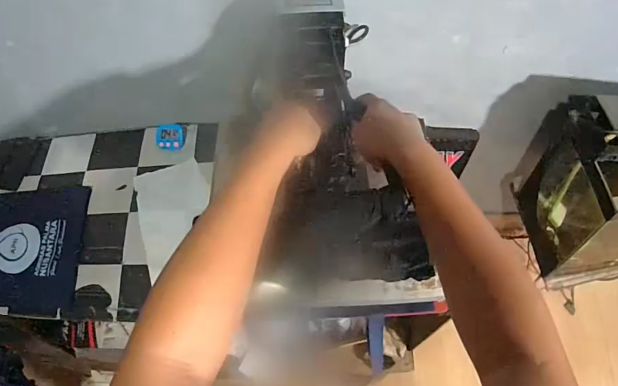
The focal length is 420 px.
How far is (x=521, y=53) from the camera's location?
3.261 feet

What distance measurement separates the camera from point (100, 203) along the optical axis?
89.3 centimetres

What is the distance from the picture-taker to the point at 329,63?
2.317 ft

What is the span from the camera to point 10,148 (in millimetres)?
977

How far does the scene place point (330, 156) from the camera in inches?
24.64

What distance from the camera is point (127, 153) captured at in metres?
0.97

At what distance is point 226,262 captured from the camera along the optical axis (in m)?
0.36

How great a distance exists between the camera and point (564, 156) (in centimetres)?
124.3

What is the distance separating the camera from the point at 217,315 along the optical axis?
348 mm
